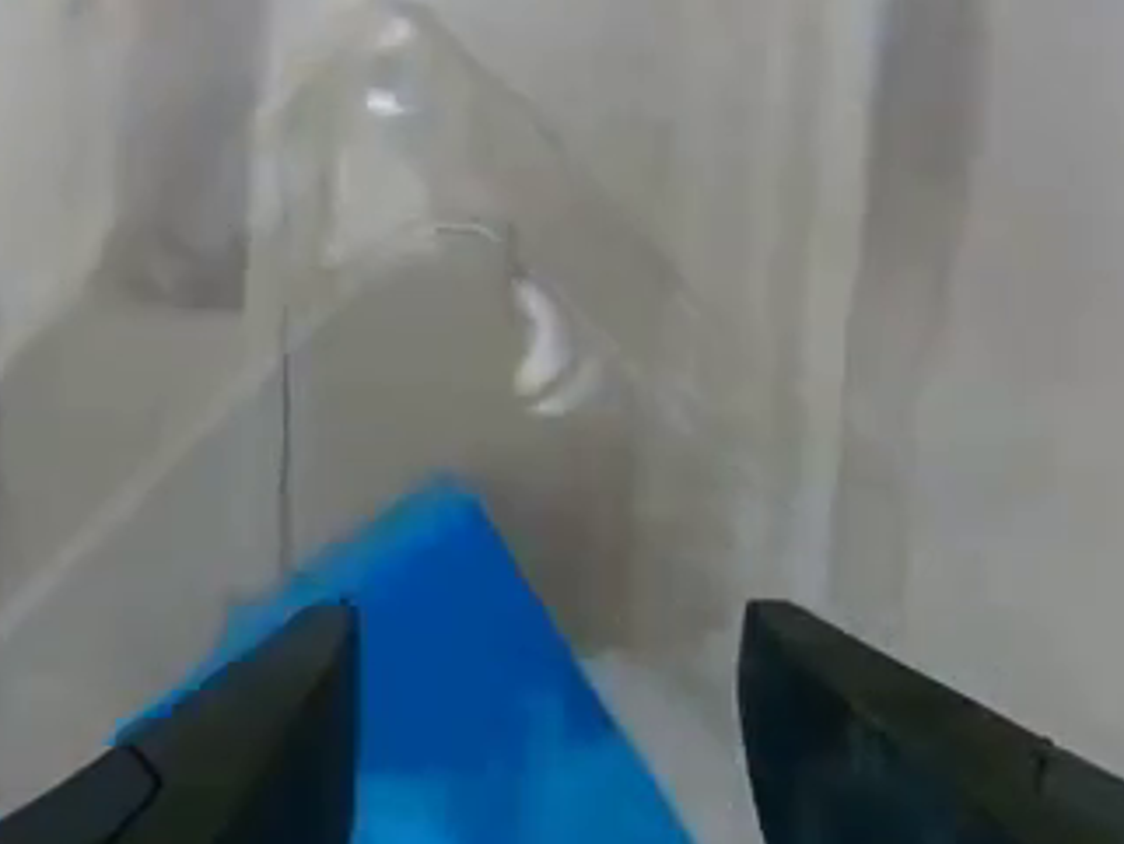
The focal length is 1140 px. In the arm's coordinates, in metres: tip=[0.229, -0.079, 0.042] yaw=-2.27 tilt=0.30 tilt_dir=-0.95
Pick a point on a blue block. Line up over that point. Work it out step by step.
Blue block: at (453, 751)
Going straight down, the gripper lands at: (518, 595)
Gap right in the picture ≈ -0.009 m
Gap up in the picture ≈ -0.019 m
Picture right, in the arm's axes = (cos(yaw), sin(yaw)) = (cos(-2.27), sin(-2.27)) = (-0.644, -0.765)
Picture up, in the arm's axes = (-sin(yaw), cos(yaw)) = (0.765, -0.644)
Move = gap right · picture right + gap up · picture up = -0.009 · (-0.644, -0.765) + (-0.019) · (0.765, -0.644) = (-0.009, 0.019) m
Goal = tip + move = (0.229, -0.079) + (-0.009, 0.019) = (0.220, -0.060) m
Distance to move = √((-0.009)² + 0.019²) = 0.021 m
Already lined up (within 0.02 m)? 0.021 ≥ 0.02, so no
